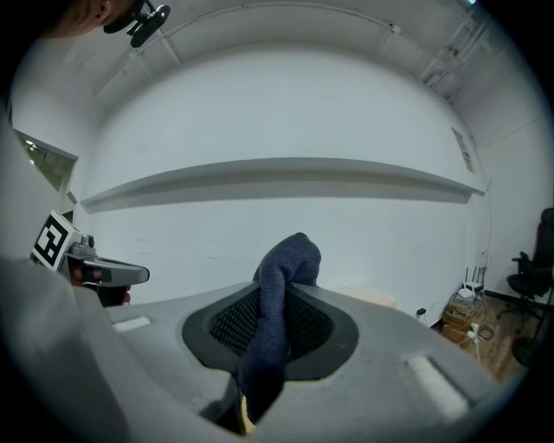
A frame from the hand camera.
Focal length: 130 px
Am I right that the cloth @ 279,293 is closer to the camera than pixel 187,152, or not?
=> yes
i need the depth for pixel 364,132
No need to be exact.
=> 57 cm
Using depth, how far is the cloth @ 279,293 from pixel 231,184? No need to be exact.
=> 74 cm
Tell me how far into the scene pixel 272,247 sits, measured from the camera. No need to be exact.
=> 70 cm
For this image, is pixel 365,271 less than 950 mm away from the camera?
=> yes
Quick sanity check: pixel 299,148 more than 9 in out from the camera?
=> yes
